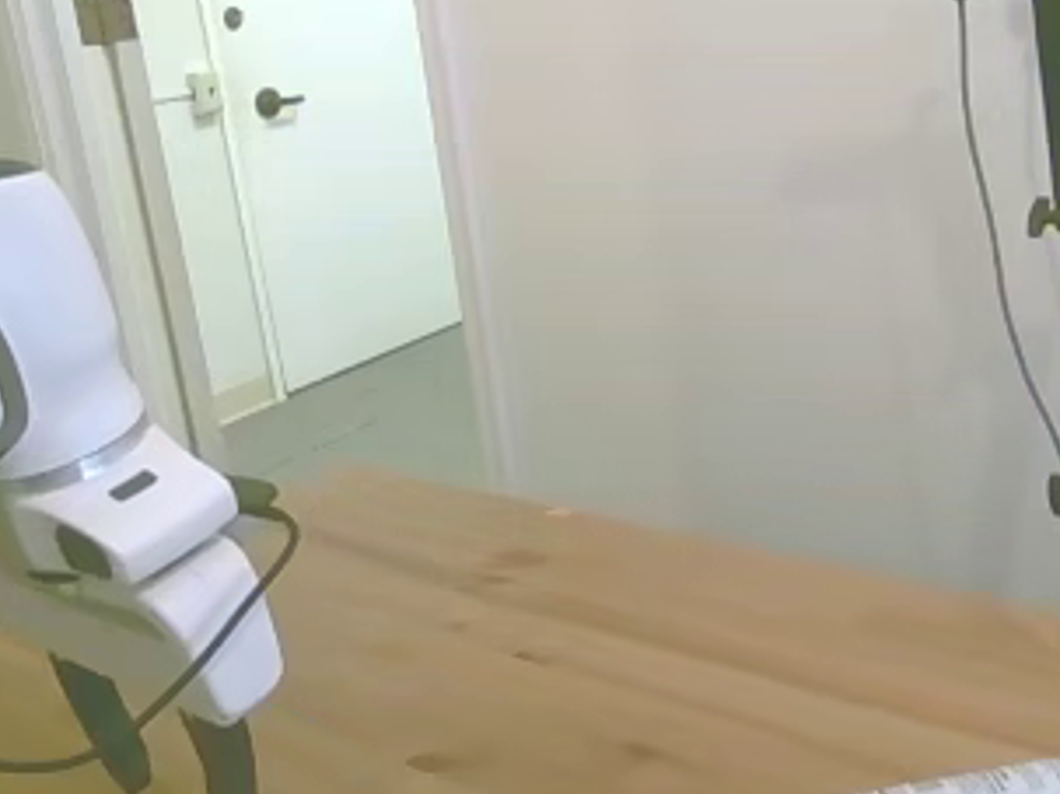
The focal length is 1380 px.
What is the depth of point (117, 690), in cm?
72.3
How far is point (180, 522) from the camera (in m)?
0.594
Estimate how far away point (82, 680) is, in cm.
70.6
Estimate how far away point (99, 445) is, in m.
0.614
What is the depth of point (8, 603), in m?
0.706
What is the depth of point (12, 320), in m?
0.575
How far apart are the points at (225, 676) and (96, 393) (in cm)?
13.7
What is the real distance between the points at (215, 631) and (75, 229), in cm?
18.6
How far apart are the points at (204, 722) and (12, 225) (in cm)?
24.5
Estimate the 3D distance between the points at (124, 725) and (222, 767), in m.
0.097
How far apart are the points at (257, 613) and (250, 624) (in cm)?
0.6
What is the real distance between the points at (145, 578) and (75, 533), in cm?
3.6
